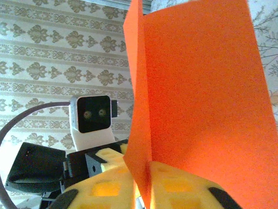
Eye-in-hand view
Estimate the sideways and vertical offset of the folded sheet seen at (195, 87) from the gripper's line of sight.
Relative to where the gripper currently aims, the folded sheet seen at (195, 87) lies 0.041 m to the right and 0.029 m up.
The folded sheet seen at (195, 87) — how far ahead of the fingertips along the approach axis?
Along the gripper's pointing direction, the folded sheet seen at (195, 87) lies ahead of the fingertips by 0.051 m.
